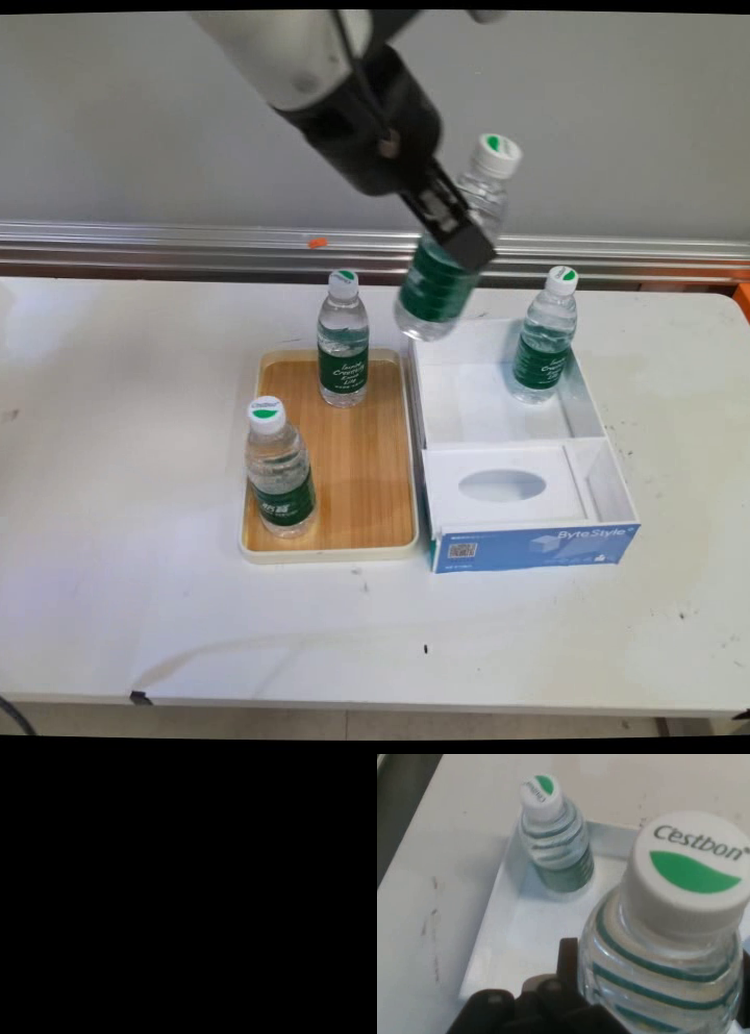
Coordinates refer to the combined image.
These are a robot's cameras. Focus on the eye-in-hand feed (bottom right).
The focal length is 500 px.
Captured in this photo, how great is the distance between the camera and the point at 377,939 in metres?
0.56

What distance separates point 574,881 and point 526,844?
78 mm

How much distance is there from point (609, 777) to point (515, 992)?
0.898ft

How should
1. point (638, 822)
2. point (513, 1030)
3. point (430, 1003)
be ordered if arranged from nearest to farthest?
point (513, 1030) < point (430, 1003) < point (638, 822)

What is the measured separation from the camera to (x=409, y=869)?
0.58 m

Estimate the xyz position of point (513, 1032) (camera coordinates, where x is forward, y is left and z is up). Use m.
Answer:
(0.122, 0.012, -0.034)

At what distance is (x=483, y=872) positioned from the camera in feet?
1.87

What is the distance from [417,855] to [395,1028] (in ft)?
0.65

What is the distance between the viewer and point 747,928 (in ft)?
1.44

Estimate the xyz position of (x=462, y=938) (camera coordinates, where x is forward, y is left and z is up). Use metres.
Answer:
(0.547, 0.111, -0.048)

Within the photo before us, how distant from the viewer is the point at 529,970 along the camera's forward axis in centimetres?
52.3

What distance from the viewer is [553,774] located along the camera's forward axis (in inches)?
23.77

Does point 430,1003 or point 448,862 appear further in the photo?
point 448,862

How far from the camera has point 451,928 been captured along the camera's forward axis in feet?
1.81

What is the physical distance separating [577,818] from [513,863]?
0.11m

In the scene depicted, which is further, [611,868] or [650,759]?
[650,759]

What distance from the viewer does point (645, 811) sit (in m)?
0.57

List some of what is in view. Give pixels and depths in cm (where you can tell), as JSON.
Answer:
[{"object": "white box", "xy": [497, 934], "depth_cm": 50.2}, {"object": "clear water bottle", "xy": [665, 951]}]
